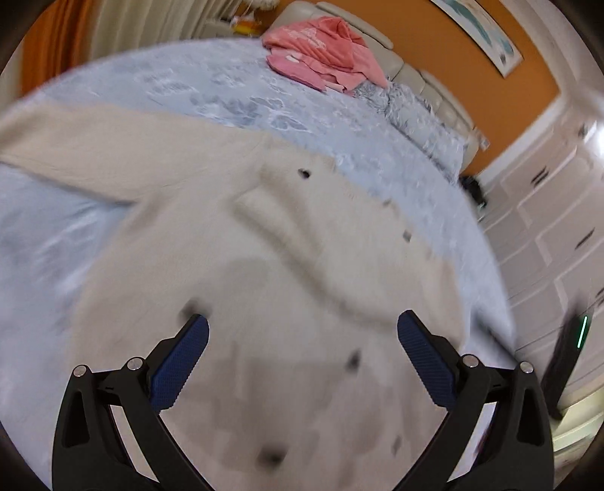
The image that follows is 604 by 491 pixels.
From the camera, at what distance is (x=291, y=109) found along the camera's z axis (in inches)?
17.63

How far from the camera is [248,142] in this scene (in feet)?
0.977

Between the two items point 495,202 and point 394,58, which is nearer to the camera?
point 394,58

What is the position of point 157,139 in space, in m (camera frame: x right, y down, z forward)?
(-0.168, -0.123, 0.213)

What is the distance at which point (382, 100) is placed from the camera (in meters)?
1.033

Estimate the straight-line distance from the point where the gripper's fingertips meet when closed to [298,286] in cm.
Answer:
8.3

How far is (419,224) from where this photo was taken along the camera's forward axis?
0.464 m

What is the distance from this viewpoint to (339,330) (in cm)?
20.9

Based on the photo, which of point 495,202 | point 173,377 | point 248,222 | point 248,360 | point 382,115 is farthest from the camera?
point 495,202

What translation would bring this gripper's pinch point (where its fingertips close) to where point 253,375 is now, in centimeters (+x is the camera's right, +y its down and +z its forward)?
(-3.5, 6.0, 1.7)

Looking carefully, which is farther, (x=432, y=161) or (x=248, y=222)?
(x=432, y=161)

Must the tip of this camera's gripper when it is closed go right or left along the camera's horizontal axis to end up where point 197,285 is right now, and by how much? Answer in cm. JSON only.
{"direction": "left", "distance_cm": 8.0}

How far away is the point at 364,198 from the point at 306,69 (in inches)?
24.63

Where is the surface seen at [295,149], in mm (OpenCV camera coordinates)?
(-10, -154, 350)

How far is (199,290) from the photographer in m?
0.163

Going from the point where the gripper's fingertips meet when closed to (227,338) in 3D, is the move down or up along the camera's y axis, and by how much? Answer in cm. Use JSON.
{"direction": "down", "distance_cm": 3.3}

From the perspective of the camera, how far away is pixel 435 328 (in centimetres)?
29.5

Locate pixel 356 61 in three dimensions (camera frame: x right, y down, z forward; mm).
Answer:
(287, -966, 913)

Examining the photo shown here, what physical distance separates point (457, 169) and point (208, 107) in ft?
4.778

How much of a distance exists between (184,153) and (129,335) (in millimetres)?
198

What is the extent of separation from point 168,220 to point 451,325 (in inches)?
17.18

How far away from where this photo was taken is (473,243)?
71.4 centimetres

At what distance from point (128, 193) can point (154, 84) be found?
0.875 feet

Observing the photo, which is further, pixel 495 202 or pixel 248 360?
pixel 495 202

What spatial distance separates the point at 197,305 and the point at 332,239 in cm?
17.4

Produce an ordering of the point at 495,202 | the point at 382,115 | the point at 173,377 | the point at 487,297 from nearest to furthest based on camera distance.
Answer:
the point at 173,377 → the point at 487,297 → the point at 382,115 → the point at 495,202

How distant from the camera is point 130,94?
0.227 m
